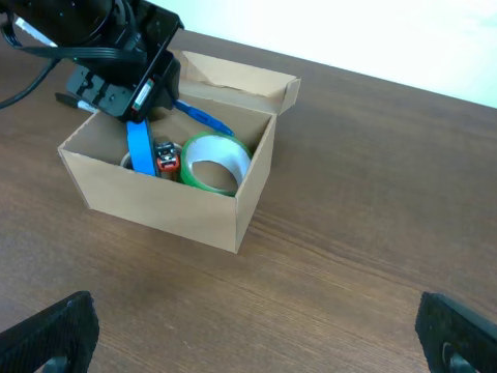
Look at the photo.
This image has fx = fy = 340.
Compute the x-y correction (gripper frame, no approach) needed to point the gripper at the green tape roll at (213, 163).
The gripper should go 6.4cm left and 8.8cm down.
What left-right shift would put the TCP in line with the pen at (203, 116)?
My estimate is 7.0cm left.
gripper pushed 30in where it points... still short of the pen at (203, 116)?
no
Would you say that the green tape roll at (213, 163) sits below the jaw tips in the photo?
No.
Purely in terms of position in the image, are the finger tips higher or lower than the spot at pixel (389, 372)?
In the image, the finger tips appear higher than the spot at pixel (389, 372).
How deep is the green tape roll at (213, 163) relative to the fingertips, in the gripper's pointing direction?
It's 34.8cm.
